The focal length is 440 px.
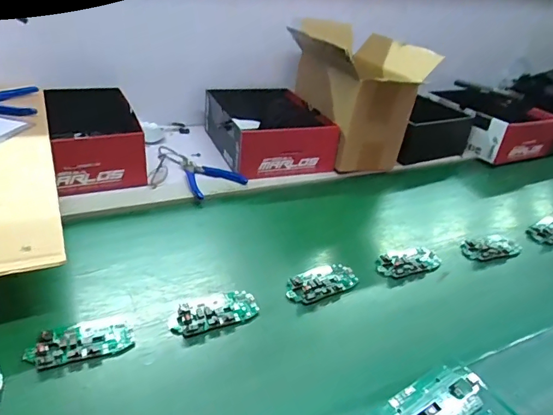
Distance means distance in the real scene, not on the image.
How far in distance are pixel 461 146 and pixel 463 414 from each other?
2.237ft

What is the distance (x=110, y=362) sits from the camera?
1.399 ft

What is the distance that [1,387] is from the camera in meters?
0.381

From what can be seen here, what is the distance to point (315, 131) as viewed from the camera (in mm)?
745

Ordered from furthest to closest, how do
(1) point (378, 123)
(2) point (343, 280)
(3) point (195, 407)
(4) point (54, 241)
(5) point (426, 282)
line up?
(1) point (378, 123), (5) point (426, 282), (2) point (343, 280), (4) point (54, 241), (3) point (195, 407)

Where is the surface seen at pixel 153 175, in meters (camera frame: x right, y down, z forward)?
(-0.202, -0.053, 0.719)

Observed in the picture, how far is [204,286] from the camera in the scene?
526 mm

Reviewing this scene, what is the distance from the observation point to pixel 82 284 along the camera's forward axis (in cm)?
49.8

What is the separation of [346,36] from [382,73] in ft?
0.338

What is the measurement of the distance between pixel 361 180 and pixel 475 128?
24.5 cm

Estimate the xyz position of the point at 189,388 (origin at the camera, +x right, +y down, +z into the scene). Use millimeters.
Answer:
(-84, 174, 419)

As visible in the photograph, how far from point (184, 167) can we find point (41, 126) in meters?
0.224

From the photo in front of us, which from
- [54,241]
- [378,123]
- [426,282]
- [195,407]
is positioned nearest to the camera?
[195,407]

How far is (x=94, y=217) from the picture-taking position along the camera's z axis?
62.1cm

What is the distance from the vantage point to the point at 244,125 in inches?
31.27

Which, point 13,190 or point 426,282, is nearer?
point 13,190

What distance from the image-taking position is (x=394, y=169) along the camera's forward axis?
848mm

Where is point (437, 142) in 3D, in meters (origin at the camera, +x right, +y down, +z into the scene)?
(0.386, -0.156, 1.045)

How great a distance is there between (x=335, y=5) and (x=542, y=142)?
100.8 centimetres

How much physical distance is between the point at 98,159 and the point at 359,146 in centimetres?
43.2

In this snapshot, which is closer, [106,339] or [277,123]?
[106,339]

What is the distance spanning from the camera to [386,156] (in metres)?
0.807

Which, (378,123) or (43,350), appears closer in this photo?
(43,350)
